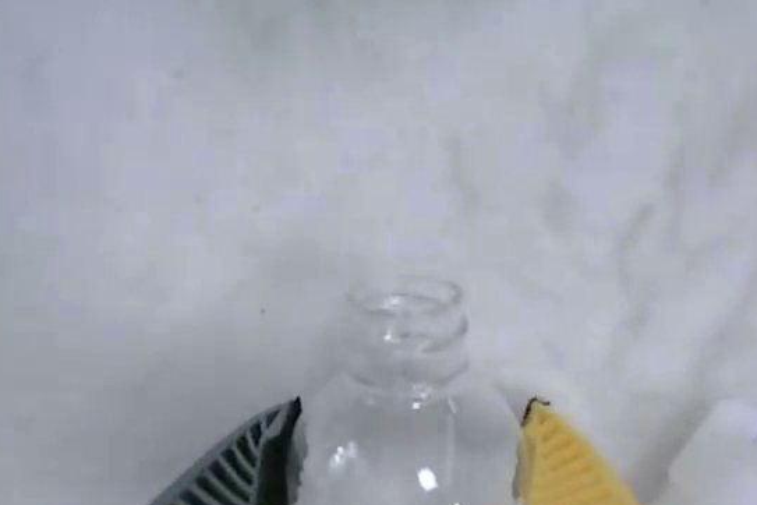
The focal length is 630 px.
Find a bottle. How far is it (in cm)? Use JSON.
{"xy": [424, 470], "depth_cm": 13.3}
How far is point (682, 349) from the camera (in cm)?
12.7
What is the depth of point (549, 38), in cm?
10.9
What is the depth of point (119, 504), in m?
0.14
